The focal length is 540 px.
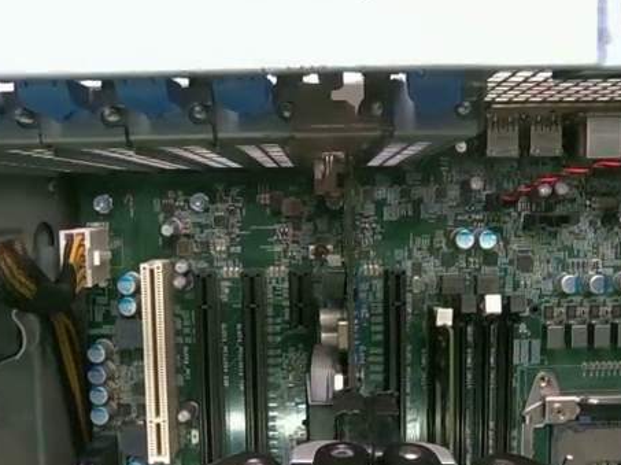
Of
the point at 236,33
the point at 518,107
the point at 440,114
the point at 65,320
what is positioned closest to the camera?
the point at 236,33

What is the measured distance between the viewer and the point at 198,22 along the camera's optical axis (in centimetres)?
8.4

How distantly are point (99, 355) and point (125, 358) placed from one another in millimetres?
11

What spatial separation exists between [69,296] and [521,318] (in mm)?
174

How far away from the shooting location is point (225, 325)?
9.34 inches

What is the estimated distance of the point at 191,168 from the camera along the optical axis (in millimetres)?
214

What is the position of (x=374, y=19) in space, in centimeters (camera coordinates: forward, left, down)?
(8.3, -1.0, -3.3)

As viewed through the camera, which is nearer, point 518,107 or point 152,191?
point 518,107

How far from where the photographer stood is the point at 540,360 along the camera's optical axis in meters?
0.234

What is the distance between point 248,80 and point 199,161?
0.081 meters

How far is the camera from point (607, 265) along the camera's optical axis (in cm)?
23.2

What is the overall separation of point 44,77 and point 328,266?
0.161 metres

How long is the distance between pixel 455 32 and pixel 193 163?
0.134 metres

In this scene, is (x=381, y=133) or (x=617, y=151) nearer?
(x=381, y=133)

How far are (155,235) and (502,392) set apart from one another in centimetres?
16.6

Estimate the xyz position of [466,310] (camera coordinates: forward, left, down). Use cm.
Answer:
(21.6, -6.4, 3.2)

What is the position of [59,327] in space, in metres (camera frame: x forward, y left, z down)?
(0.219, 0.101, 0.038)

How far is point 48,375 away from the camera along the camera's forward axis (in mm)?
220

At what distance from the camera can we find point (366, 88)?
0.124 metres

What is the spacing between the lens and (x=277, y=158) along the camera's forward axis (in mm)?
181

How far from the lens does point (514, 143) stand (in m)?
0.216

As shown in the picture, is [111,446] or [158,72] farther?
[111,446]

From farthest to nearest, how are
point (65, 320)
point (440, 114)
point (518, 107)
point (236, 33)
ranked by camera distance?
point (65, 320), point (518, 107), point (440, 114), point (236, 33)
